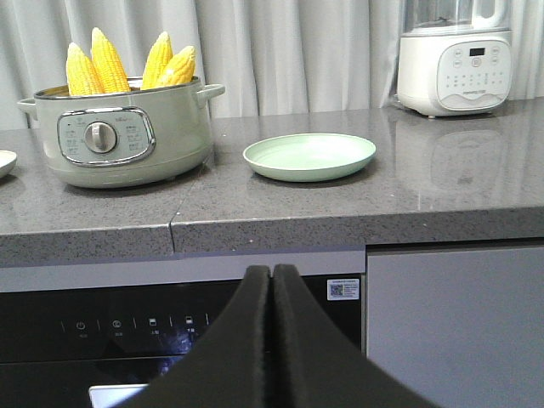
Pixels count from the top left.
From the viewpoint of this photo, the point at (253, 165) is 58 centimeters away.
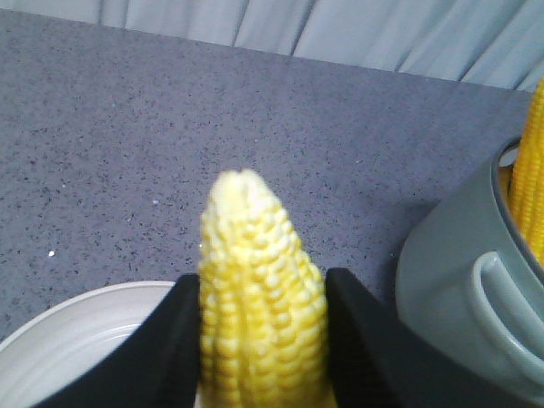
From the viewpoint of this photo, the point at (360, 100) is 58 centimeters away.
